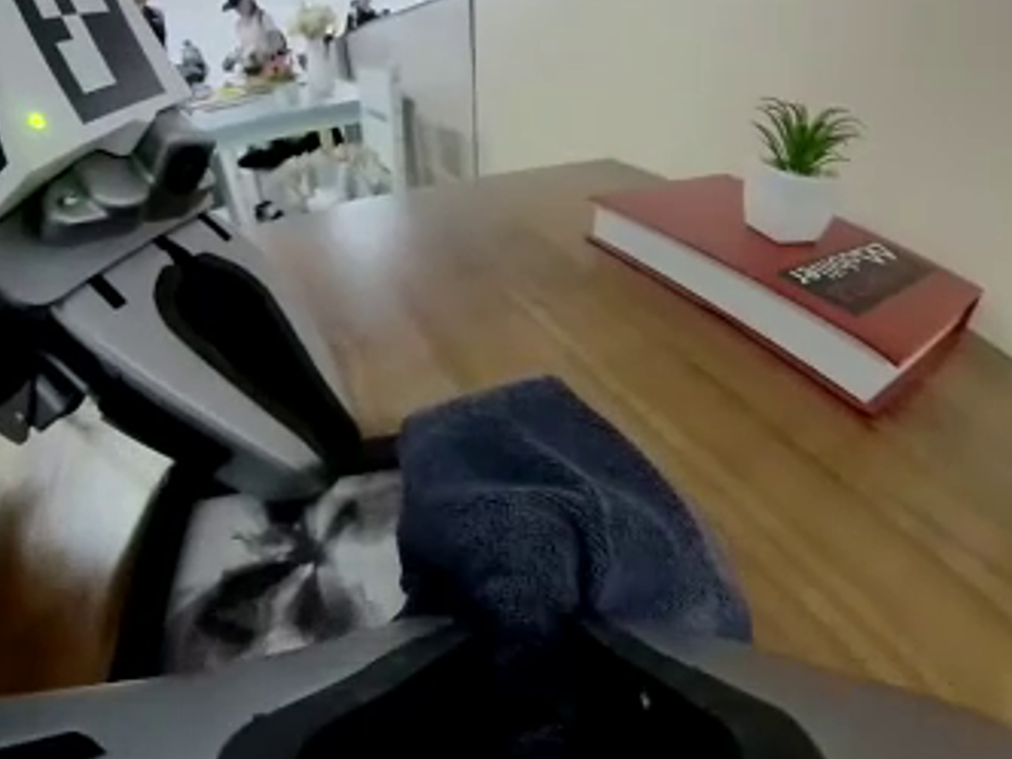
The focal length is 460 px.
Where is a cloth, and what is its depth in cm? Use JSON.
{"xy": [541, 498], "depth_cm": 11.4}
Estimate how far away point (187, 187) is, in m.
0.125
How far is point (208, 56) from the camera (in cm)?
265.2
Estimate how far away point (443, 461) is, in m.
0.125
